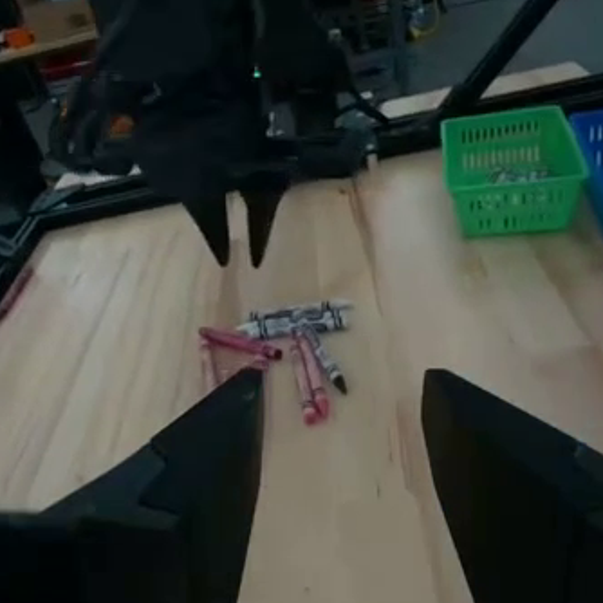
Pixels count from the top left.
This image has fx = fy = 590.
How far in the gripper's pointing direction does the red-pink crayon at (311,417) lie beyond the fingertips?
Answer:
9.5 inches.
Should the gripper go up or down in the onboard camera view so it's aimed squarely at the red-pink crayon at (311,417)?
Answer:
Down.
